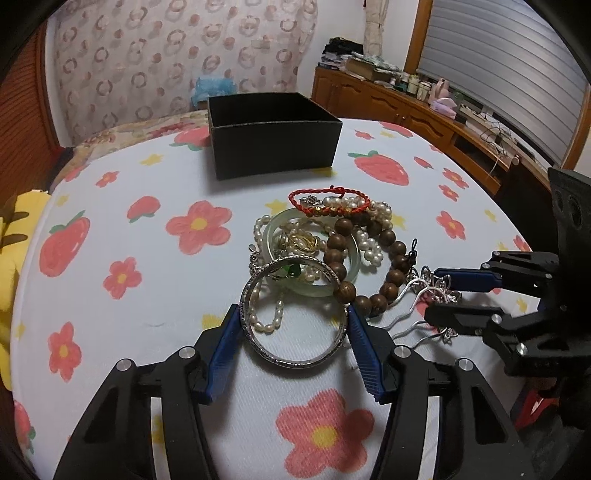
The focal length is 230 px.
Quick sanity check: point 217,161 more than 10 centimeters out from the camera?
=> Yes.
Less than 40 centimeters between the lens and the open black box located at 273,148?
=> Yes.
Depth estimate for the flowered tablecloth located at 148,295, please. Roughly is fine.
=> 13 centimeters.
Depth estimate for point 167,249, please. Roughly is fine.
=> 15 centimeters.
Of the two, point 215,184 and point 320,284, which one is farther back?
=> Point 215,184.
